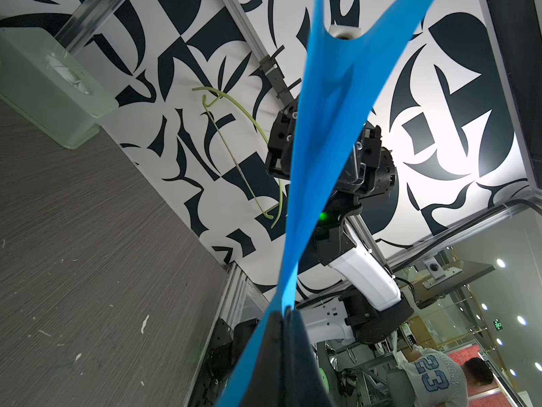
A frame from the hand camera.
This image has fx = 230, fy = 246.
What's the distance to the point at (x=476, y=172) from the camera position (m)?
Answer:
around 0.642 meters
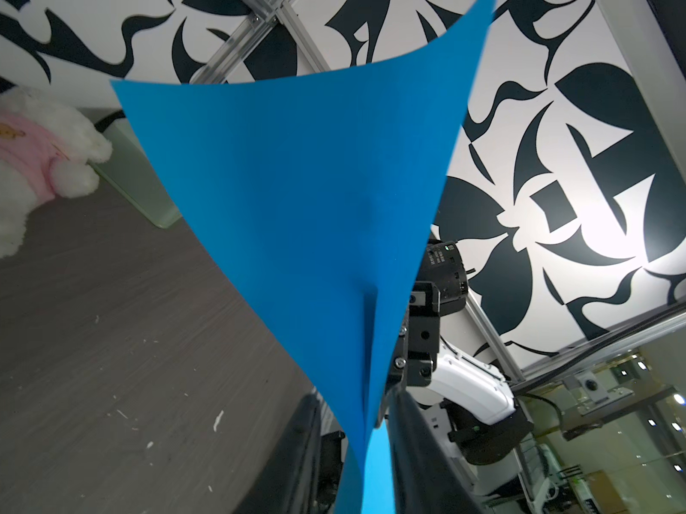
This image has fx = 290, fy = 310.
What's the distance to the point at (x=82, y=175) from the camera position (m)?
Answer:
around 0.424 meters
